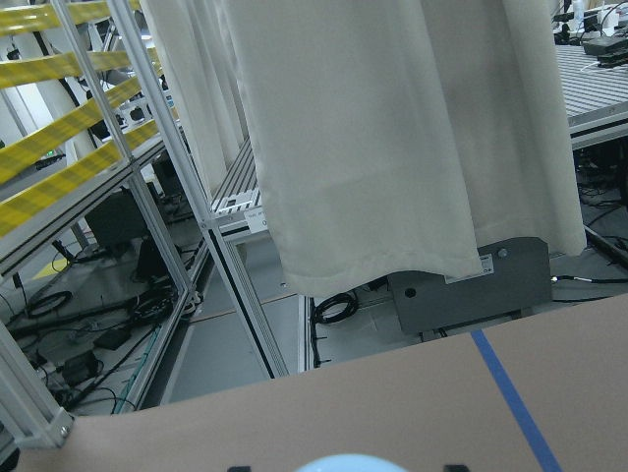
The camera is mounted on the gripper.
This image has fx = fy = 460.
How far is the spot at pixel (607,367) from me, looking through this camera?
about 325mm

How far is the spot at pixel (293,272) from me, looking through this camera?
about 1028mm

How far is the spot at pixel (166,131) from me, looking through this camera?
about 896mm

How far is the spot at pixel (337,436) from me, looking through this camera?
about 341mm

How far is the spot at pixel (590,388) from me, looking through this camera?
about 314mm

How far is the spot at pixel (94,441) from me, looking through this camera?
about 411mm

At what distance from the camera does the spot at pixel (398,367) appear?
about 387mm

